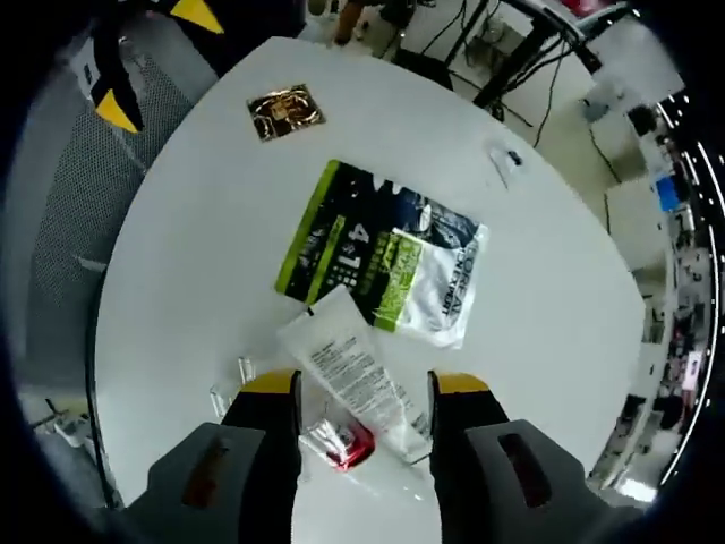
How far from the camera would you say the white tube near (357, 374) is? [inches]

7.1

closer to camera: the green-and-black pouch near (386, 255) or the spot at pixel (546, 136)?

green-and-black pouch near (386, 255)

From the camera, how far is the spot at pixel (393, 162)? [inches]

8.0

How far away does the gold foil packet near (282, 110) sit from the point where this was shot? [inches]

7.4

